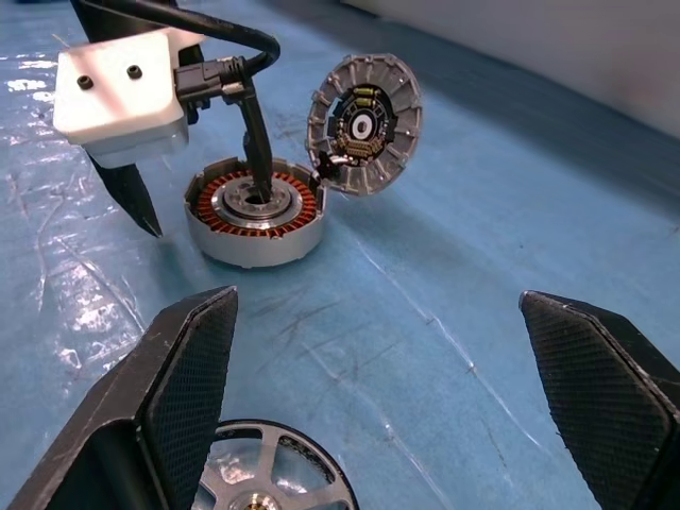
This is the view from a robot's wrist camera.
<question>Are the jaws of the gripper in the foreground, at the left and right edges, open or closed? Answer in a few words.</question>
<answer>Open, wide apart</answer>
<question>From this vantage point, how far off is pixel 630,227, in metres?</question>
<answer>roughly 0.346 meters</answer>
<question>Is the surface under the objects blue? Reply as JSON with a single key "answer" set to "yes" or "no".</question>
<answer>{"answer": "yes"}</answer>
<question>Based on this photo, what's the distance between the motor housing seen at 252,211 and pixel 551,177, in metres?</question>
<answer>roughly 0.291 meters</answer>
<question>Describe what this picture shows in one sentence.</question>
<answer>A disassembled round motor with copper-coloured windings sits on a blue plastic-like surface, with a white and black gripper reaching into it, a spoked metal wheel nearby, and two black jaws in the foreground.</answer>
